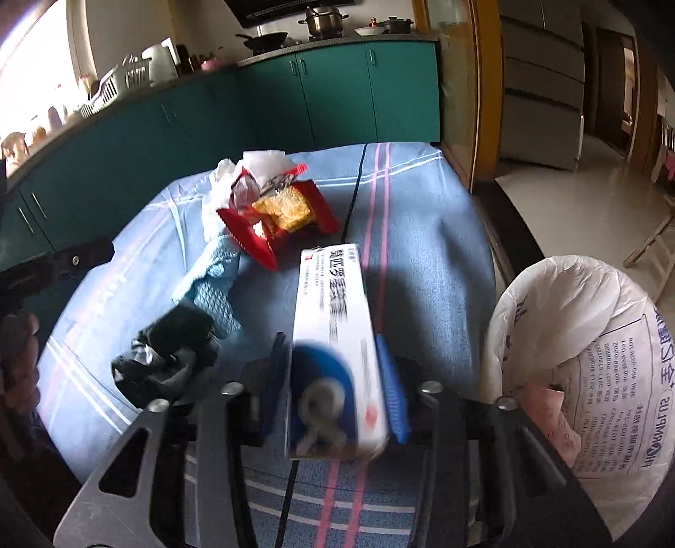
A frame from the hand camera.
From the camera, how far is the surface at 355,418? 8.8 cm
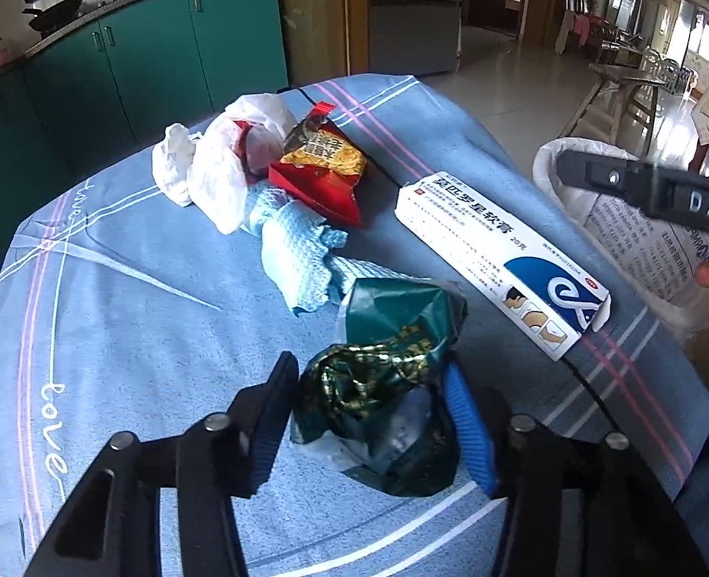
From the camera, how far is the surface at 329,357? 10.7 cm
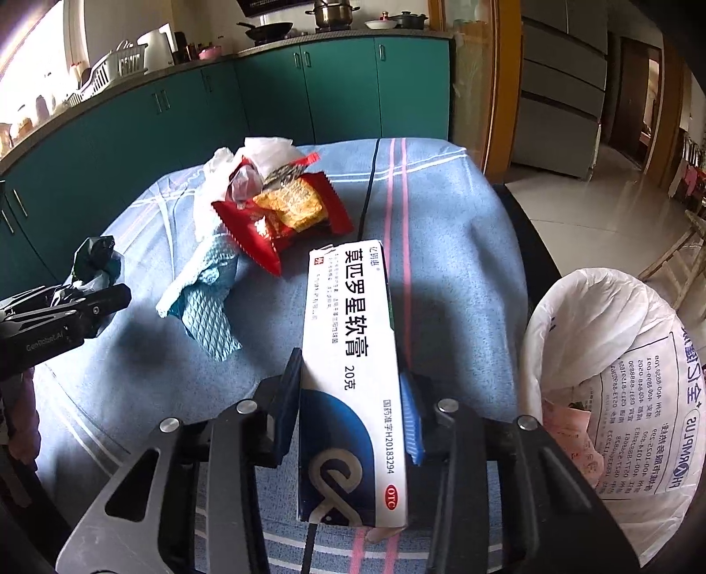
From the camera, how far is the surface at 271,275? 18.5 cm
